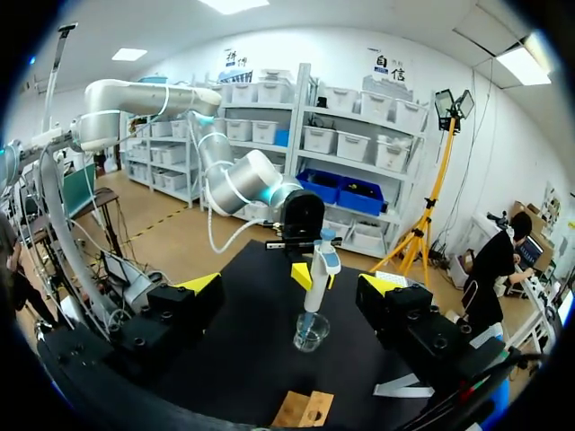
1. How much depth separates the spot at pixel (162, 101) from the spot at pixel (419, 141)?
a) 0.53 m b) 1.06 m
b) 1.06 m
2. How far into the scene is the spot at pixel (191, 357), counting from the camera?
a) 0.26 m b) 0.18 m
a) 0.26 m
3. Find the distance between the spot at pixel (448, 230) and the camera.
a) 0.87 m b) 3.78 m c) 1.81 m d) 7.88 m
c) 1.81 m
